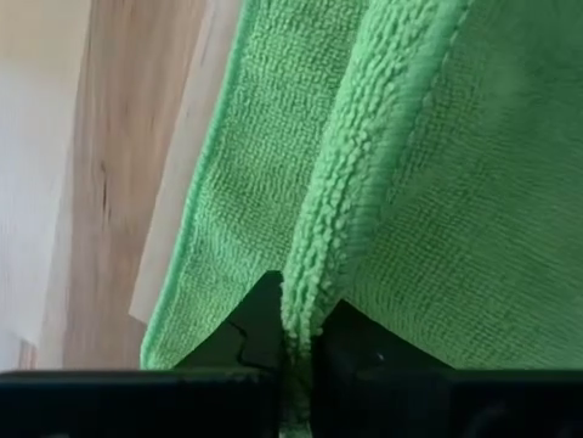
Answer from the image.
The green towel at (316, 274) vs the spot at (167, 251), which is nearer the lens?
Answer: green towel at (316, 274)
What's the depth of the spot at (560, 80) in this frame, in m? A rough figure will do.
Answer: 0.10
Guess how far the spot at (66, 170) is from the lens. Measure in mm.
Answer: 160
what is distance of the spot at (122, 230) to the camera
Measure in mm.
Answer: 162
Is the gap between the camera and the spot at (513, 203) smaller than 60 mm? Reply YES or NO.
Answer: NO.
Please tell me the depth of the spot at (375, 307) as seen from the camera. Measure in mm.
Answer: 123
